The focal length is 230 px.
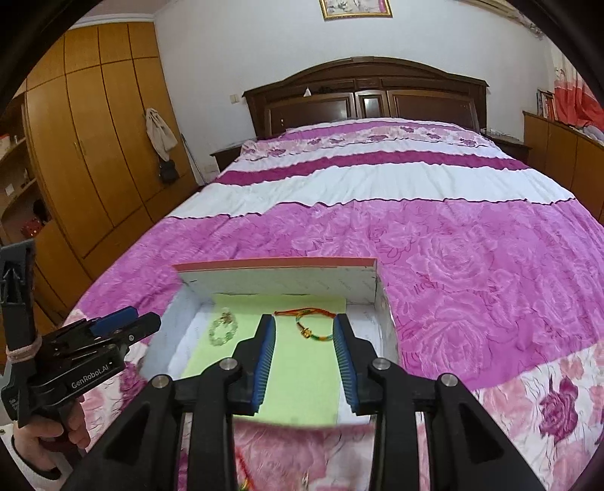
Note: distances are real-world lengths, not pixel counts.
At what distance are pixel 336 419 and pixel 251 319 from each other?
6.71 inches

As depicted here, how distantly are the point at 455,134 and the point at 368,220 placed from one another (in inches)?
46.04

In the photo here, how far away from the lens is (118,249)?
145.0cm

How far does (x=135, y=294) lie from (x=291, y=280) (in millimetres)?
356

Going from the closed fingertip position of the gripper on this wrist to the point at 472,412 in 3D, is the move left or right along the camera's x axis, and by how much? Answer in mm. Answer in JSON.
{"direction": "right", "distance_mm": 54}

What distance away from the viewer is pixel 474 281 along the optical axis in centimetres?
25.2

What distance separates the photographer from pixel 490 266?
26.2 centimetres

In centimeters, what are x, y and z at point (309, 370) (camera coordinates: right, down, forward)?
(0.7, 11.6, 23.0)

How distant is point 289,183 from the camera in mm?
711

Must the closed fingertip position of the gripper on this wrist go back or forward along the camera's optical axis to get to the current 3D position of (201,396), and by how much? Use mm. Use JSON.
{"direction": "back", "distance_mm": 68}

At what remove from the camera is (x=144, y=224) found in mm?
1693

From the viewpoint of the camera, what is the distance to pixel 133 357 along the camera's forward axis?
0.269m

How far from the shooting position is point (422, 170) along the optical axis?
59.4 centimetres

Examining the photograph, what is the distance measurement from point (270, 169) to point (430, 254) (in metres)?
0.808

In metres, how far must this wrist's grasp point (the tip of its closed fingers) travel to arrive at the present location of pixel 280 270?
0.138

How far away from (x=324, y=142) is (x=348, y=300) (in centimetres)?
109.0

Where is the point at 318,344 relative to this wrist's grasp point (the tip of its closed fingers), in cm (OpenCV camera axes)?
(1.7, 5.7, 12.3)

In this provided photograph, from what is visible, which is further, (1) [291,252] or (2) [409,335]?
(1) [291,252]

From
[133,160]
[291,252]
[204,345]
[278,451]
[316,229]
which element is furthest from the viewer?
[133,160]

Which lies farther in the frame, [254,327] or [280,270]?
[254,327]

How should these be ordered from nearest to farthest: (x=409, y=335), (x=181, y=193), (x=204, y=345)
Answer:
(x=409, y=335)
(x=204, y=345)
(x=181, y=193)

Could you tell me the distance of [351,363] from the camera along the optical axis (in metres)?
0.084

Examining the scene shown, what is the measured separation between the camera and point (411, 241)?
347mm

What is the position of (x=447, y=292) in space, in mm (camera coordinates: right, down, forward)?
(185, 39, 255)

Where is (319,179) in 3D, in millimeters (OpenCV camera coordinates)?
(47, -233, 626)

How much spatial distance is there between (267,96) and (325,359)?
2023 millimetres
